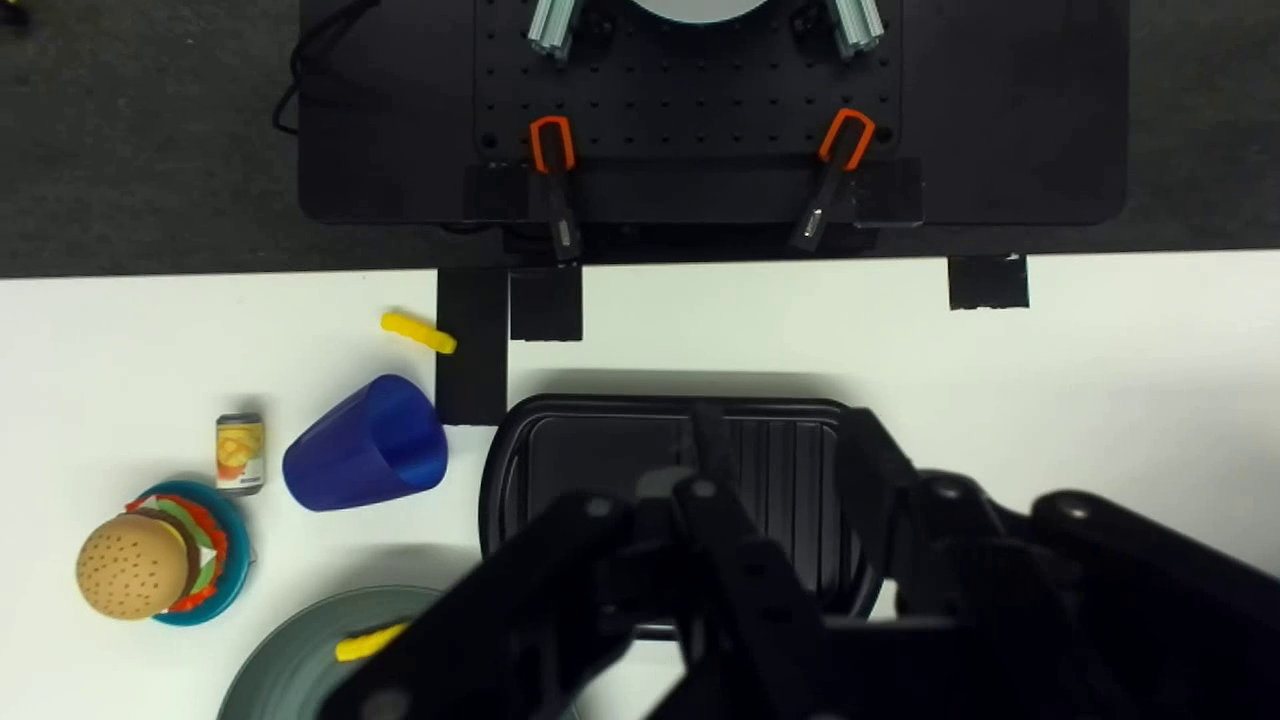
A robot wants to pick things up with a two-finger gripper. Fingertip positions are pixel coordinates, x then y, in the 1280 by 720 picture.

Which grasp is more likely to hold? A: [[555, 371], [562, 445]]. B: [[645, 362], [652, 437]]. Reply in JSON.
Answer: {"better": "A", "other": "off_balance"}

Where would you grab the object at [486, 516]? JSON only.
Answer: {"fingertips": [[504, 379], [560, 457]]}

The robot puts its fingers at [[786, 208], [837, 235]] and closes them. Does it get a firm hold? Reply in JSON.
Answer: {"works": true}

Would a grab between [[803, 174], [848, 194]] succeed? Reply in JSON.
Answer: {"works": true}

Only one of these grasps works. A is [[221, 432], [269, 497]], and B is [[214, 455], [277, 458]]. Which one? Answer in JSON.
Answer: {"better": "B", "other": "slips"}

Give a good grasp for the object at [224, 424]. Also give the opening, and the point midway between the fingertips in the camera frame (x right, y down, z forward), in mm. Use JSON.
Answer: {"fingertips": [[249, 503], [251, 406]], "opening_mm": 68, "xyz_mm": [-272, 65, 511]}

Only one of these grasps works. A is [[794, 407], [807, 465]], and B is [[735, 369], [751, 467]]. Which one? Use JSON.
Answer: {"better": "B", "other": "finger_hits_object"}

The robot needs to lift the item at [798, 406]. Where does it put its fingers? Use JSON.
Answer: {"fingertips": [[774, 378], [788, 442]]}

